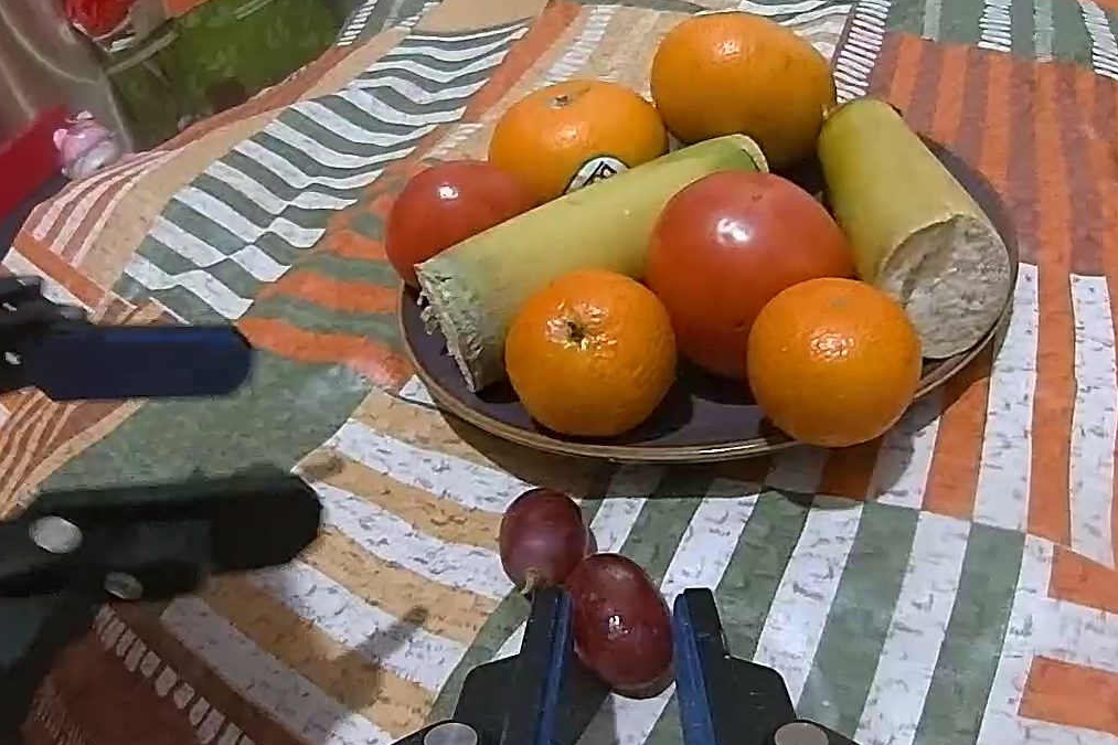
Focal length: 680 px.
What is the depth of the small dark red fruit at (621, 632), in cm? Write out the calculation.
Real size ~ 2.7 cm
Endpoints: (611, 553), (630, 694)
Apparent size = sqrt((630 - 611)**2 + (694 - 553)**2) = 142 px
Depth = focal length * real size / apparent size = 680 * 2.7 / 142 = 12.9 cm
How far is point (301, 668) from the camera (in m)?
0.142
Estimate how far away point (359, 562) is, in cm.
16.3
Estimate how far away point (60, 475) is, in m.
0.195
